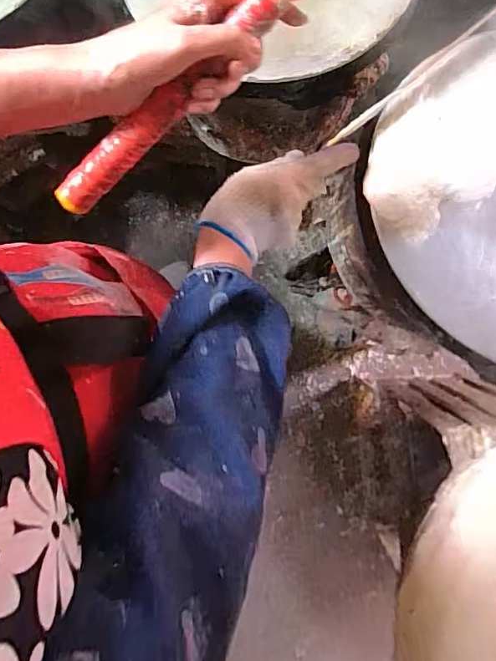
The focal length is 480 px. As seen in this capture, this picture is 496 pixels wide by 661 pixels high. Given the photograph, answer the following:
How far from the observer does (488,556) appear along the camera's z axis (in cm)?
56.2

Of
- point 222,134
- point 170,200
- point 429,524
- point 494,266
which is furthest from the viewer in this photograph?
point 170,200

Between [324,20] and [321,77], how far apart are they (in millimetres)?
70

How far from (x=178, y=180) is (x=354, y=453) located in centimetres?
85.2

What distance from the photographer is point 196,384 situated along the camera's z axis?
1.220 feet

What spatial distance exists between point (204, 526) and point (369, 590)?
1223 millimetres

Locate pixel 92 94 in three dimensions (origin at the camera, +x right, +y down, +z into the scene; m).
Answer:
(-0.102, -0.154, 0.281)

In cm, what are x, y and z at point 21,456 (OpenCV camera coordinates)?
(-10.5, 4.9, 25.5)

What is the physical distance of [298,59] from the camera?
0.507m

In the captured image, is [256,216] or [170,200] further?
[170,200]

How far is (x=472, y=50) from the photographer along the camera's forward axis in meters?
0.492

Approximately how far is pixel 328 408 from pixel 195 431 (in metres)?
1.072

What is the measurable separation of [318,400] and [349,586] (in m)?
0.410

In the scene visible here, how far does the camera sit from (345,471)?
1409 mm

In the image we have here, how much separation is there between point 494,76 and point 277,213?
1.036 ft

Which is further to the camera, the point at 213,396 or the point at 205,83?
the point at 213,396

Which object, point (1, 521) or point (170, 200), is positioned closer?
point (1, 521)

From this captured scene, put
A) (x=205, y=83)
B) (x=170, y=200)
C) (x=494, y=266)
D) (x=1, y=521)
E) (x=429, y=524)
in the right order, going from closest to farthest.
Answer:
1. (x=1, y=521)
2. (x=205, y=83)
3. (x=494, y=266)
4. (x=429, y=524)
5. (x=170, y=200)

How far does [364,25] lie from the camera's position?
1.628 feet

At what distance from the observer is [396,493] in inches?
54.40

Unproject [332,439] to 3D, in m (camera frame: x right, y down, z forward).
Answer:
(0.218, 0.233, 1.402)

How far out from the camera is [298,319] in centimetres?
138.5

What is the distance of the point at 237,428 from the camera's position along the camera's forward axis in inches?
14.42
